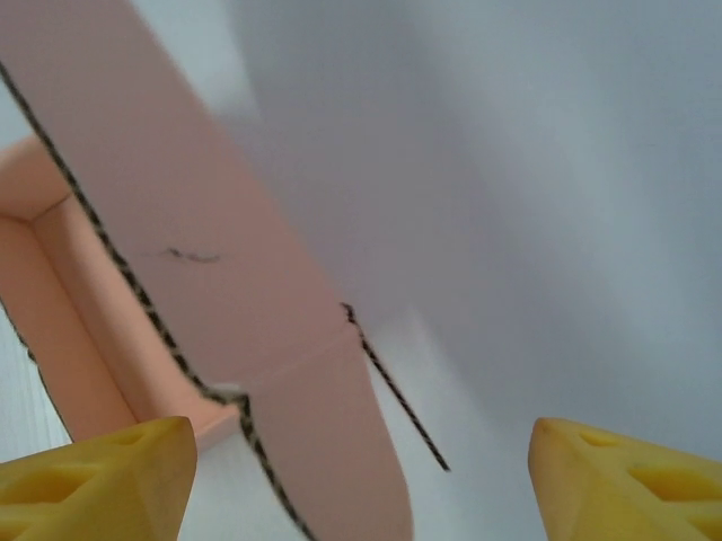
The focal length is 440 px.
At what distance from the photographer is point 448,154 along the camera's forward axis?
229 mm

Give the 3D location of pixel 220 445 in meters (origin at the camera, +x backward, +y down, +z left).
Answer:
(-0.200, 0.080, 0.065)

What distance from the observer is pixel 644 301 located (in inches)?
8.40

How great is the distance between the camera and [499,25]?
0.801 ft

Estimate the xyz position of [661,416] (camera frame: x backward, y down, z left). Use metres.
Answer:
(-0.203, 0.068, -0.139)

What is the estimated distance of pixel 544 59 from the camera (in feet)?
0.79

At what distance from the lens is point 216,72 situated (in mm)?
238

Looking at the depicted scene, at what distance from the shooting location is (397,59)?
24.0 centimetres

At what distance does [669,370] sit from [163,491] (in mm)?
222

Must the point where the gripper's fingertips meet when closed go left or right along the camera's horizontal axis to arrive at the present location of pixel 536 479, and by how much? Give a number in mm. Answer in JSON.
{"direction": "right", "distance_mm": 35}

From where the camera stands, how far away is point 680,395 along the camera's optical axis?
0.20 m

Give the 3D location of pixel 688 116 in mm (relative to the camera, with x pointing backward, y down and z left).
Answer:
(-233, -82, -174)

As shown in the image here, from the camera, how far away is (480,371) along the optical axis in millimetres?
207

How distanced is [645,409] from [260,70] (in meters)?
0.26

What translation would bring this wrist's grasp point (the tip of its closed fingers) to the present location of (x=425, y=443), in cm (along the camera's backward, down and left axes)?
(-10.7, 4.4, -2.8)

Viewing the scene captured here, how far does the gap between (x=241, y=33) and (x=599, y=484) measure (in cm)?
26.2

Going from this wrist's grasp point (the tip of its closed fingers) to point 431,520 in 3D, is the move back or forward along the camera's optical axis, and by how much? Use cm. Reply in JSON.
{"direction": "forward", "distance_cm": 10.1}

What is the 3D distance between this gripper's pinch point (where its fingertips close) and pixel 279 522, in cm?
13.2

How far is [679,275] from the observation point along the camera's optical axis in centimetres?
21.6

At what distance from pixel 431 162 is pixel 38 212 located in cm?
20.1

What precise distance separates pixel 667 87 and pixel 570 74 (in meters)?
0.05

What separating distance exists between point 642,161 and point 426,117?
11.5 centimetres
